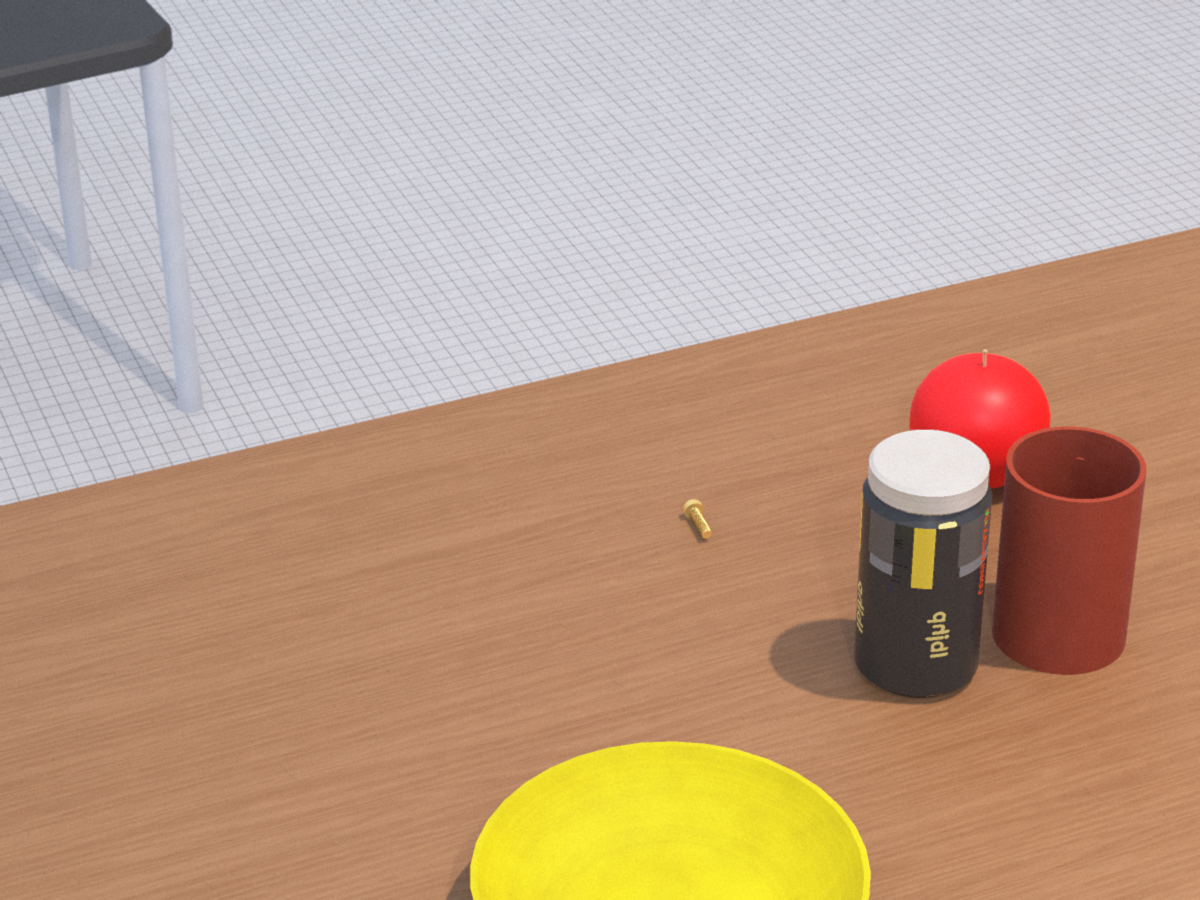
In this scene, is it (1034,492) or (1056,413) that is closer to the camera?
(1034,492)

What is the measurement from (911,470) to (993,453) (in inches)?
7.55

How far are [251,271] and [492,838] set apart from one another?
2.071 m

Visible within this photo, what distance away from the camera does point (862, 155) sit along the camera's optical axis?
11.500 feet

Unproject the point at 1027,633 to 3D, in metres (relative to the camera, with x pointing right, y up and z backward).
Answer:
(0.228, -0.098, -1.413)

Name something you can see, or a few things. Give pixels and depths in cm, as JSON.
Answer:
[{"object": "bolt", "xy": [695, 515], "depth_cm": 153.5}]

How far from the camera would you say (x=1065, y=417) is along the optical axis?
163.4cm

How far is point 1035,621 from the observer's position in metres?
1.406

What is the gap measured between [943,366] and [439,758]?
39.8 cm

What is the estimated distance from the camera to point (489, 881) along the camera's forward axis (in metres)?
1.248

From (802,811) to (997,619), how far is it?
205 millimetres

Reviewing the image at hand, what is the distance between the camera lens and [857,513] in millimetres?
1549

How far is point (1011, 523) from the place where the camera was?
4.569 feet

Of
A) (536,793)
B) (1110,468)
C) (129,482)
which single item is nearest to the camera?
(536,793)

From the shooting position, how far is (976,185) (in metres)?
3.429

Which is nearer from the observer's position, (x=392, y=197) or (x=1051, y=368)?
(x=1051, y=368)

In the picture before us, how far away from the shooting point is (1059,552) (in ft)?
4.518

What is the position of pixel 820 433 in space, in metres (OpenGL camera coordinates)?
(0.135, 0.010, -1.622)
